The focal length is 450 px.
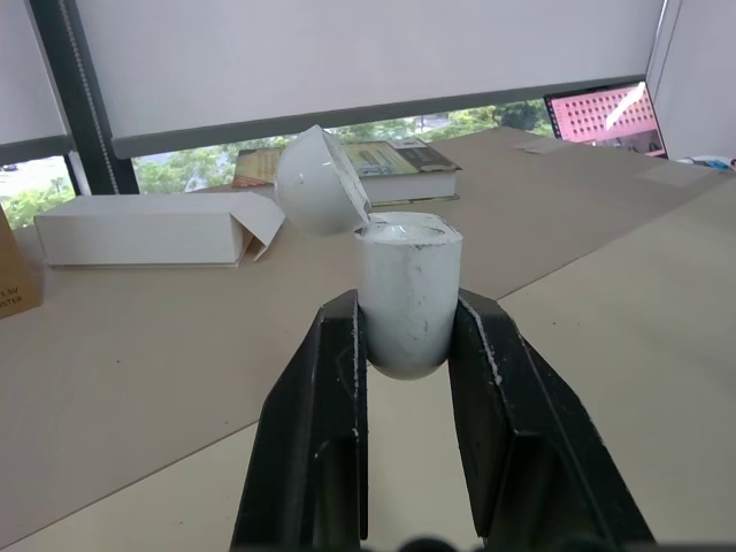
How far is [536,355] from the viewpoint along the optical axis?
0.241ft

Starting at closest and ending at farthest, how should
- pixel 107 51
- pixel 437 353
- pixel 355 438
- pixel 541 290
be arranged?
pixel 355 438 < pixel 437 353 < pixel 541 290 < pixel 107 51

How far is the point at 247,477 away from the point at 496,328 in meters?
0.044

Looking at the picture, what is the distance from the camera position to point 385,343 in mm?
82

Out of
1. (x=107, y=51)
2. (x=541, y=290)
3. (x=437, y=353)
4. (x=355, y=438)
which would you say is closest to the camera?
(x=355, y=438)

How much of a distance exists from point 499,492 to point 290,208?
6.2cm

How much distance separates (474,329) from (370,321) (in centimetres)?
1.9

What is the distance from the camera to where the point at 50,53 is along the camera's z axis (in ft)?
1.798

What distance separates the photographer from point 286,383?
6.8 centimetres

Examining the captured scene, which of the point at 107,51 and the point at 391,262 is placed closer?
the point at 391,262

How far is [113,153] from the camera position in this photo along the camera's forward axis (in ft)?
2.092

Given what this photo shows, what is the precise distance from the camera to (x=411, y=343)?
3.20 inches

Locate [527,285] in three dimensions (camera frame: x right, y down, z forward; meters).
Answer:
(0.100, 0.005, 0.295)

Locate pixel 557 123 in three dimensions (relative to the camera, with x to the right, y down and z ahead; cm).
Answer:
(32.8, -27.7, 80.4)

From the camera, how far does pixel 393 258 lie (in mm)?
78

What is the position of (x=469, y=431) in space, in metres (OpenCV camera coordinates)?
(0.016, 0.025, 0.075)

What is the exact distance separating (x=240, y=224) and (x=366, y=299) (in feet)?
0.933

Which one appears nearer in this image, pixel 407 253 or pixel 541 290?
pixel 407 253

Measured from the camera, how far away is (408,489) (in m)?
0.107

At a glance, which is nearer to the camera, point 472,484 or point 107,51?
point 472,484

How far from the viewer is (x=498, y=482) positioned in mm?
64

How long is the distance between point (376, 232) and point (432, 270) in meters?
0.013

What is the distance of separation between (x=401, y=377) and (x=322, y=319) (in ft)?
0.068
